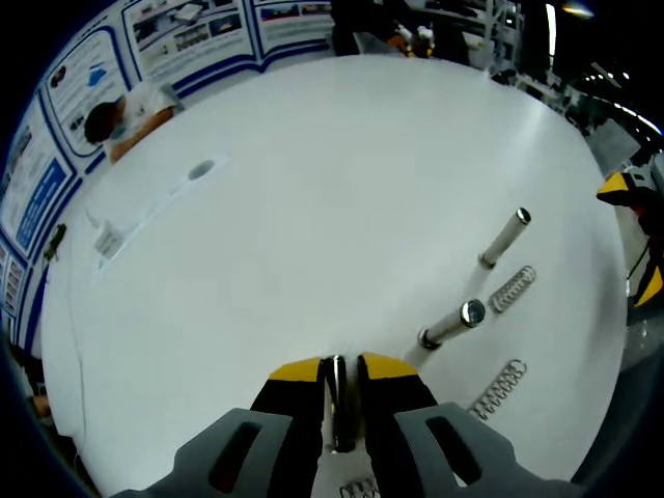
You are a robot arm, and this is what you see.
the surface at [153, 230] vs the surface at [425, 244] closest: The surface at [425, 244]
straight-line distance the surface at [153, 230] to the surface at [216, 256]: 12.4 cm
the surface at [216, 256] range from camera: 16.6 cm
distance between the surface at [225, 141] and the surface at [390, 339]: 34.3 cm
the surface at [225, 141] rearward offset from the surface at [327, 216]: 10.0 cm
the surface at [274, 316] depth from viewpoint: 13.7 cm
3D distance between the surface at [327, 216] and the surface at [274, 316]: 9.0 cm
